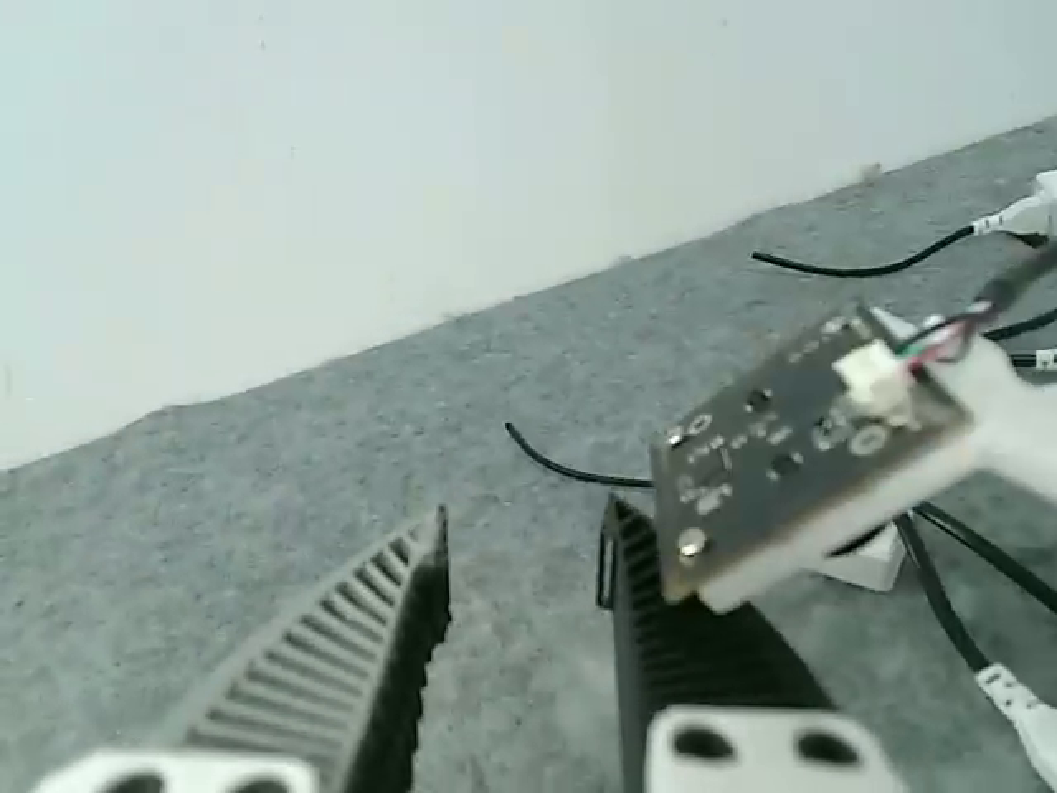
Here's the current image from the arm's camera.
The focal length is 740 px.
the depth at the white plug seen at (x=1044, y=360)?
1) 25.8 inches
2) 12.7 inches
2
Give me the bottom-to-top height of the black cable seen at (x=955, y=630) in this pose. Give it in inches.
1.0 inches
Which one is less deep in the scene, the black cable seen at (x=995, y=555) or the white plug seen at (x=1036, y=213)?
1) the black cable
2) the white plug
1
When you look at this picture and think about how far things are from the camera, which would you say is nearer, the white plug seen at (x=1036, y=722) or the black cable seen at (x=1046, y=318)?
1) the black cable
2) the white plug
2
